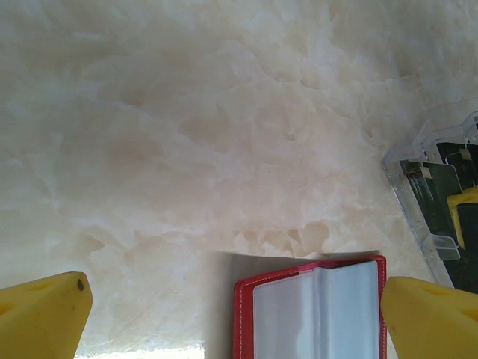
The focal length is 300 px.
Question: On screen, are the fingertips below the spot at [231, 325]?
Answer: Nope.

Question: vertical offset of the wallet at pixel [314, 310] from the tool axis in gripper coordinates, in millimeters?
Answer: It's 111 mm down in the gripper's frame.

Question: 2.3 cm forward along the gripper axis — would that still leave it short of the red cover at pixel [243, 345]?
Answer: yep

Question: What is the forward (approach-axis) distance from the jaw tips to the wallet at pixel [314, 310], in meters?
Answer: Around 0.086 m forward.

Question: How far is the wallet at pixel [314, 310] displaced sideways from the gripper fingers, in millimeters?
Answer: It comes to 59 mm right.

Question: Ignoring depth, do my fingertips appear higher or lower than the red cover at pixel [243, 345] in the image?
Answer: In the image, the fingertips appear higher than the red cover at pixel [243, 345].

